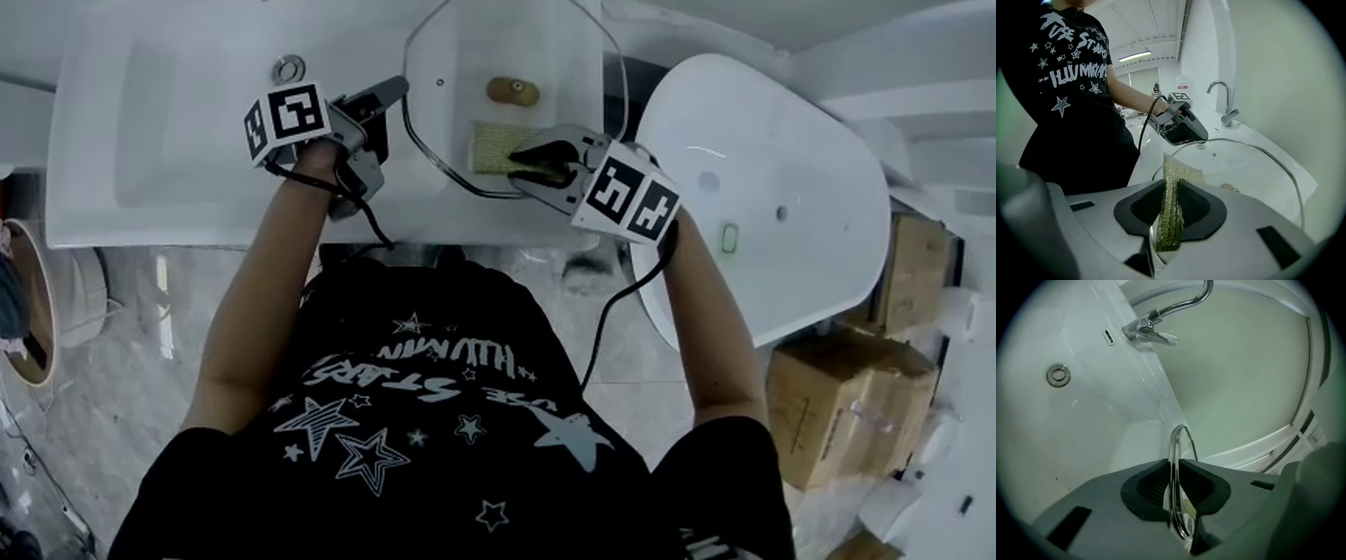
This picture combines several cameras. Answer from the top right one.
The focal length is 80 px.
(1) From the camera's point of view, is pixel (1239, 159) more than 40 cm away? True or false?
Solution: false
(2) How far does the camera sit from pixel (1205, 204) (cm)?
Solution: 5.8 cm
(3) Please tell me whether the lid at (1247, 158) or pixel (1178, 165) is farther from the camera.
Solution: the lid at (1247, 158)
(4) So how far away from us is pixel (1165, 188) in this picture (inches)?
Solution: 4.0 in
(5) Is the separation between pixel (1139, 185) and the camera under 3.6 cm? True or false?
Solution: false
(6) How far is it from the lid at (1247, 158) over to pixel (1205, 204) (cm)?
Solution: 32.9 cm
